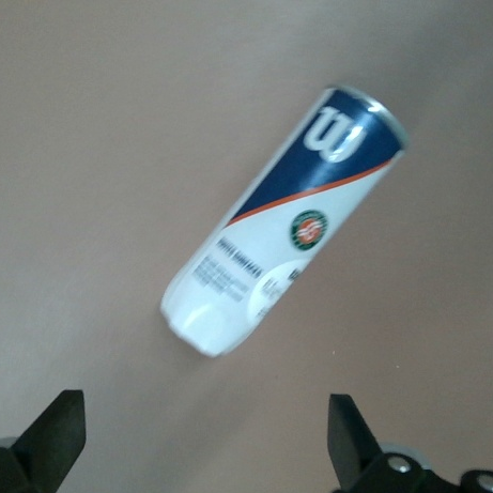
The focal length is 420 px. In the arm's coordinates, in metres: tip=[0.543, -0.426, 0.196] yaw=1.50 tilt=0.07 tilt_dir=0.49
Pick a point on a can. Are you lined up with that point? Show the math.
Can: pixel (350, 139)
Where the gripper would land: (211, 321)
Offset right in the image ≈ 0.094 m
Offset up in the image ≈ 0.124 m
Image right, in the arm's axes = (cos(yaw), sin(yaw)) = (cos(1.50), sin(1.50)) = (0.071, 0.997)
Image up, in the arm's axes = (-sin(yaw), cos(yaw)) = (-0.997, 0.071)
Move = offset right × image right + offset up × image up = 0.094 × (0.071, 0.997) + 0.124 × (-0.997, 0.071) = (-0.117, 0.103) m
Target = tip + move = (0.543, -0.426) + (-0.117, 0.103) = (0.426, -0.323) m
Distance to move = √((-0.117)² + 0.103²) = 0.156 m
Lined up (within 0.02 m)? 0.156 ≥ 0.02, so no
